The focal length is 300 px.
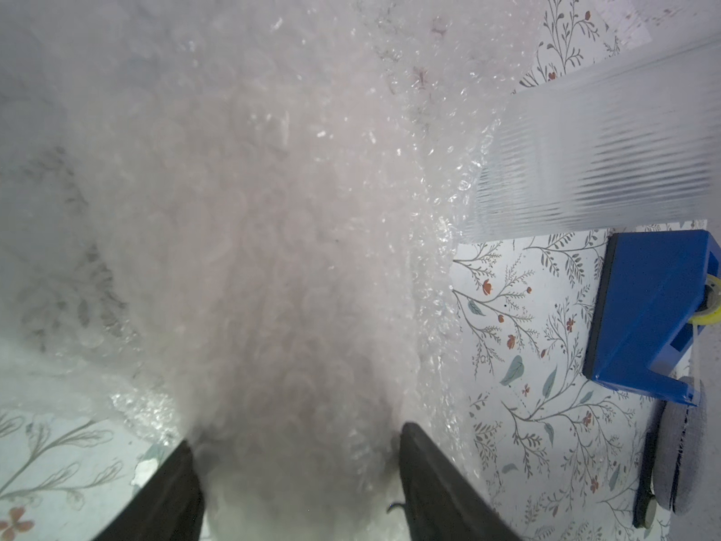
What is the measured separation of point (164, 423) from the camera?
12.2cm

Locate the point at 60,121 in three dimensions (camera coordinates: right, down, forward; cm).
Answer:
(-11.6, -5.4, 10.0)

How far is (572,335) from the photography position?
0.331m

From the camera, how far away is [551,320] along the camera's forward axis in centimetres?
30.9

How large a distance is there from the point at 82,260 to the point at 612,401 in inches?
19.28

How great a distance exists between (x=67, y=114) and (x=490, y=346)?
28.9 cm

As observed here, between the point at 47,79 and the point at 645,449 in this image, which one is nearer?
the point at 47,79

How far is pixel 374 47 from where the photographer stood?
0.179 meters

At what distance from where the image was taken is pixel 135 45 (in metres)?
0.111

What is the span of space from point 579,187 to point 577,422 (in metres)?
0.266

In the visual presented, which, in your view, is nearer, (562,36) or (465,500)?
(465,500)

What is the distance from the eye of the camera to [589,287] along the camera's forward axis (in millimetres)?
346

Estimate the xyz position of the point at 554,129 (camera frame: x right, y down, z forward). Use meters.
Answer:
(0.097, -0.068, 0.170)

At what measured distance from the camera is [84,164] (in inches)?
4.15

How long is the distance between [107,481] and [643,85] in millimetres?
272

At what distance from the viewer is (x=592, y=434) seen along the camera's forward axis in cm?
35.5

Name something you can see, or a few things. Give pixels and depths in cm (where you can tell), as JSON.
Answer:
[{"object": "blue tape dispenser", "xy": [650, 304], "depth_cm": 33.3}, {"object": "clear glass vase", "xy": [602, 140]}]

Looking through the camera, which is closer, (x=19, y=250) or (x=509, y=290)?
(x=19, y=250)
